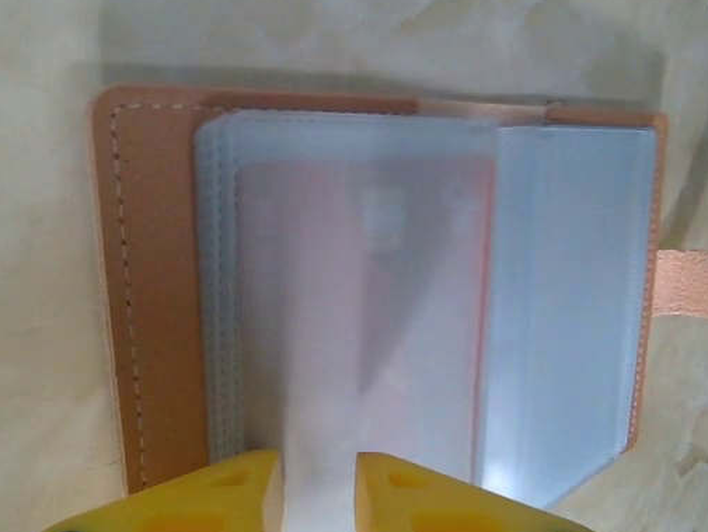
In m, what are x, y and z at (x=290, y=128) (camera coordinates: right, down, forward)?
(-0.010, -0.021, 0.085)

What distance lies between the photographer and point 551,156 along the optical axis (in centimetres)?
12.8

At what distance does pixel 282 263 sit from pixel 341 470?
0.041 m

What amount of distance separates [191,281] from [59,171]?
24 mm

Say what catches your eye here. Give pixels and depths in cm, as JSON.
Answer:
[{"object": "reddish credit card", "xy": [365, 287], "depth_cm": 9.7}, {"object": "cover", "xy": [156, 287], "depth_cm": 8.1}]

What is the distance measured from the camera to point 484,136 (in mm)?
111

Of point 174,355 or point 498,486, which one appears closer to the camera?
point 174,355

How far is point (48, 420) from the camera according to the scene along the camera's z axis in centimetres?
7.8

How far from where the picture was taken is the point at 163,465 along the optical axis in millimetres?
85

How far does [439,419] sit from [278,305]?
47mm

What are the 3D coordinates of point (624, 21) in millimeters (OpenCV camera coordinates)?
(74, -67, 157)

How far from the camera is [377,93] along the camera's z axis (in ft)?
0.354

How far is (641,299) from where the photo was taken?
0.166 metres

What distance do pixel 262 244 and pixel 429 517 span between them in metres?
0.045

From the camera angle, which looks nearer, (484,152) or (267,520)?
(267,520)

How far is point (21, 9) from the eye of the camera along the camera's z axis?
70mm

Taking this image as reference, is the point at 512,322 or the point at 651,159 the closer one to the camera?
the point at 512,322

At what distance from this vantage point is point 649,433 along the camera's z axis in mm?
200
